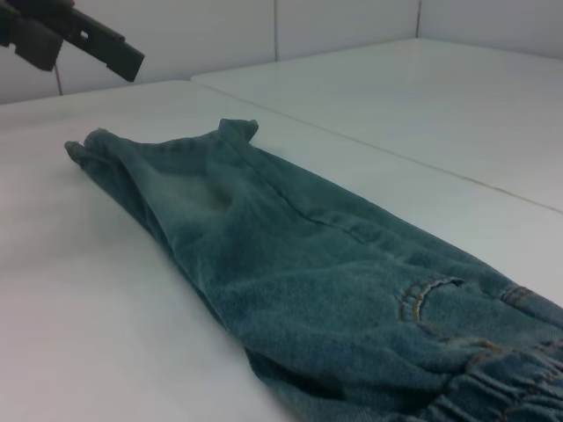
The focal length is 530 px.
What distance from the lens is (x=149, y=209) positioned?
1.310 feet

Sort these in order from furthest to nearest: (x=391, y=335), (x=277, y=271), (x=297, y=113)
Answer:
(x=297, y=113)
(x=277, y=271)
(x=391, y=335)

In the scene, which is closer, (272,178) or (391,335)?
(391,335)

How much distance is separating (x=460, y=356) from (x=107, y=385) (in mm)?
170

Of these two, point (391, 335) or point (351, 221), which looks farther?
point (351, 221)

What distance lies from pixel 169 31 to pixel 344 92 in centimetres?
30.2

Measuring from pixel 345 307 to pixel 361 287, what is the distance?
17mm

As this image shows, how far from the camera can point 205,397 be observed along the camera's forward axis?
259 mm

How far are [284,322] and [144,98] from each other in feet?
1.92

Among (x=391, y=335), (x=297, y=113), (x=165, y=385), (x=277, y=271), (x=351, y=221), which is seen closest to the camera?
(x=391, y=335)

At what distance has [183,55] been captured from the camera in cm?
88.7

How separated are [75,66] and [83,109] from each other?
0.383 ft

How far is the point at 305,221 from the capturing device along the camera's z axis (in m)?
0.39

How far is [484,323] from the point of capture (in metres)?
0.26

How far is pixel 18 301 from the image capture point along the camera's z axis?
1.083ft

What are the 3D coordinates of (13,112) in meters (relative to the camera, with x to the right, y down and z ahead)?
(-0.355, -0.130, 0.699)

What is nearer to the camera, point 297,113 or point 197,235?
point 197,235

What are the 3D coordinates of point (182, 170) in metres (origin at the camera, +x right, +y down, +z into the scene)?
(-0.095, -0.039, 0.483)

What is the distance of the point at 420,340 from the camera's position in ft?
0.73

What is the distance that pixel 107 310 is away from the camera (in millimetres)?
321

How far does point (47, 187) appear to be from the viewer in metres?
0.48

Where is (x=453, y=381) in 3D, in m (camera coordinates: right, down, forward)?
(0.062, 0.063, 0.199)

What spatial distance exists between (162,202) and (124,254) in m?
0.04
